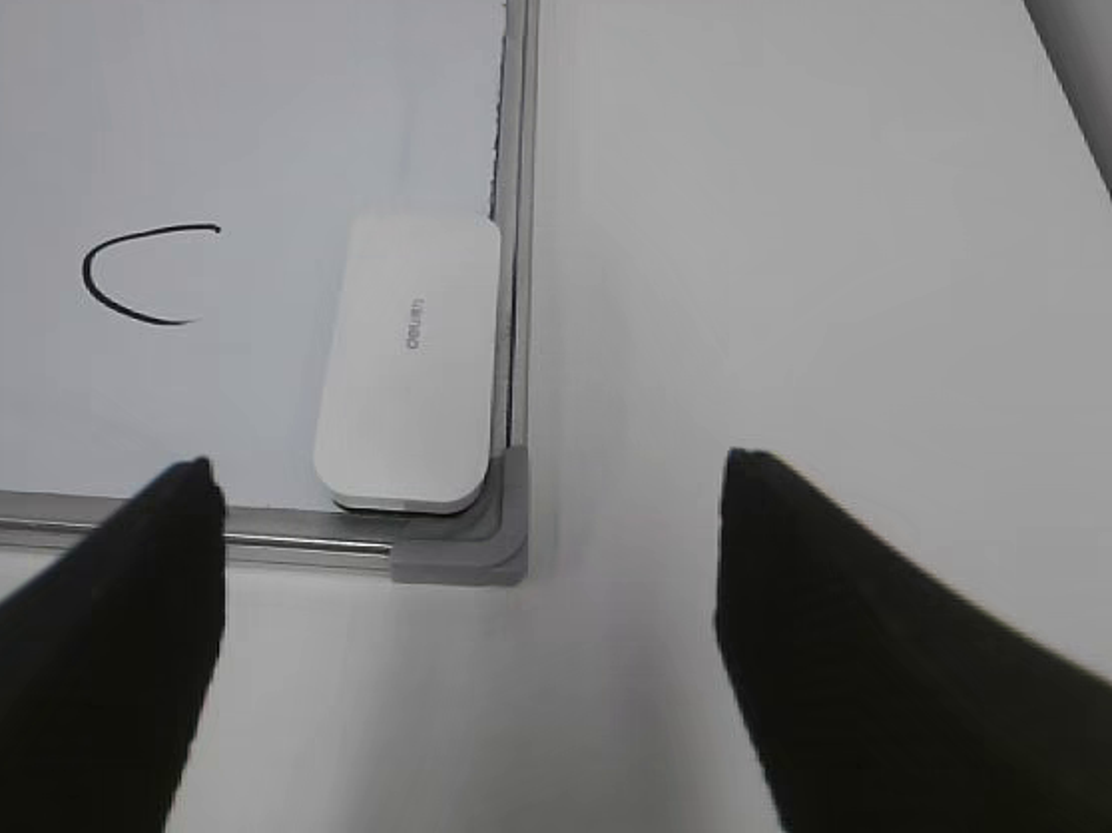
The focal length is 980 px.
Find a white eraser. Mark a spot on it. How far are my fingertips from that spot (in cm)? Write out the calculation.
Where the fingertips would meet: at (469, 522), depth ≈ 12.1 cm
White eraser: at (405, 413), depth ≈ 35.9 cm
Forward = object depth - fingertip depth = 35.9 - 12.1 = 23.8 cm
Right of the fingertips ≈ -2.6 cm
Down from the fingertips ≈ 1.0 cm
Total distance = sqrt(forward^2 + right^2 + down^2) = sqrt(23.8^2 + (-2.6)^2 + 1.0^2) = 24.0 cm
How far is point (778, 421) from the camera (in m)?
0.385
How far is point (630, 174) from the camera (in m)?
0.464
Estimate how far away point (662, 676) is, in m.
0.325
